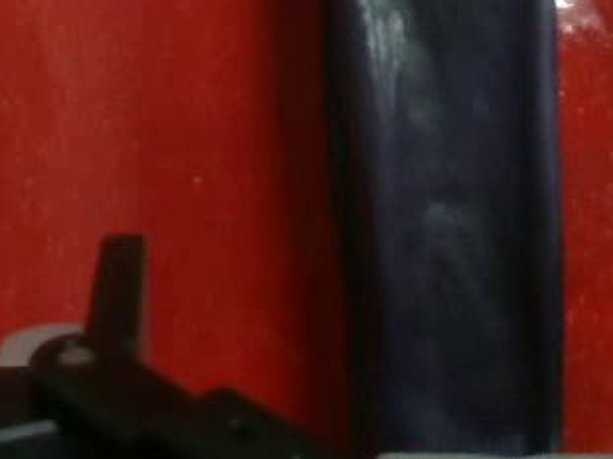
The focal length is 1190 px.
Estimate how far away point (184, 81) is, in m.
0.230
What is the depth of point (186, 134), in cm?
22.9
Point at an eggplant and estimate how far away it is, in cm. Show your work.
Pixel: (442, 119)
Edges: (330, 100), (554, 89)
Span in the image = sqrt((554 - 330)^2 + (100 - 89)^2) = 224 px
Physical span ≈ 3.7 cm
Depth = focal length * physical span / span in the image = 1190 * 3.7 / 224 = 19.7 cm
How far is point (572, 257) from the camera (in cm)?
22.3
